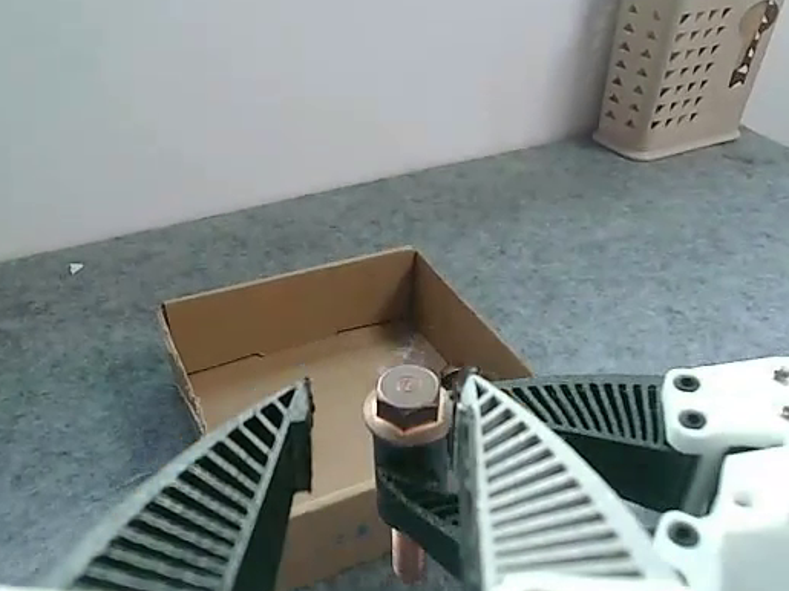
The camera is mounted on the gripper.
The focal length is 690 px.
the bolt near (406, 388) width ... 1.3 centimeters
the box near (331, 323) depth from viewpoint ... 40.8 centimeters
